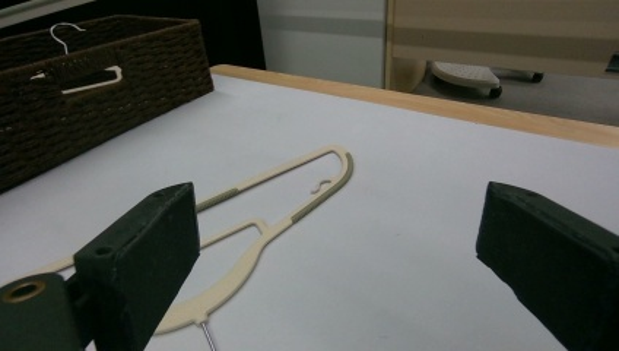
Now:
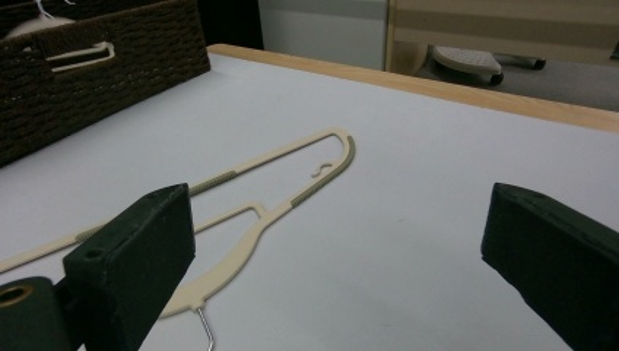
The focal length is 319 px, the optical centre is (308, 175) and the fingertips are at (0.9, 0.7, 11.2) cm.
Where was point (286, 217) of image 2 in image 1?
[287, 232]
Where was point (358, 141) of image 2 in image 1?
[356, 157]
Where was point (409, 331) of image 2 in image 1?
[408, 339]
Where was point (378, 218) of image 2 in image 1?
[376, 232]
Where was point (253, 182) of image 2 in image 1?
[254, 199]
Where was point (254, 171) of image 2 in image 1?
[256, 189]
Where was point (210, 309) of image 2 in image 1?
[213, 323]
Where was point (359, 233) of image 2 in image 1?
[358, 247]
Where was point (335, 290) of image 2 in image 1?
[334, 302]
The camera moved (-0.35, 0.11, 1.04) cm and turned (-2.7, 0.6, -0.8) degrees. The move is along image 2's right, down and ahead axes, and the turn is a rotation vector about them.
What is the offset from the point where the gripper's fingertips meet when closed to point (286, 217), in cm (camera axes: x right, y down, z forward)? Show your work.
Match in image 1: (287, 232)
Lens distortion: small
Corrected for the turn = (287, 232) rotated by (2.7, -0.6, 0.8) degrees = (283, 216)
Shift in x = 283 - 286 = -3 px, too small to triangulate
Depth by eye ~ 27.5 cm
Right of the camera = (x - centre x) * depth / focal length = (286 - 308) * 27.5 / 319 = -1.9 cm
Down from the camera = (y - centre y) * depth / focal length = (217 - 175) * 27.5 / 319 = 3.6 cm
Offset = (right, down, depth) - fingertips = (-1.9, 3.6, 27.5) - (0.9, 0.7, 11.2) = (-2.8, 2.9, 16.3) cm
Is that point where the fingertips would close? no
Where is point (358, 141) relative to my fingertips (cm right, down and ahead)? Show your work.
Match in image 1: (356, 157)
Lens distortion: small
Corrected for the turn = (356, 157) rotated by (2.7, -0.6, 0.8) degrees = (353, 143)
Shift in x = 353 - 358 = -5 px, too small to triangulate
Depth by eye ~ 35.4 cm
Right of the camera = (x - centre x) * depth / focal length = (358 - 308) * 35.4 / 319 = 5.5 cm
Down from the camera = (y - centre y) * depth / focal length = (141 - 175) * 35.4 / 319 = -3.8 cm
Offset = (right, down, depth) - fingertips = (5.5, -3.8, 35.4) - (0.9, 0.7, 11.2) = (4.6, -4.5, 24.2) cm
Is that point where the fingertips would close? no
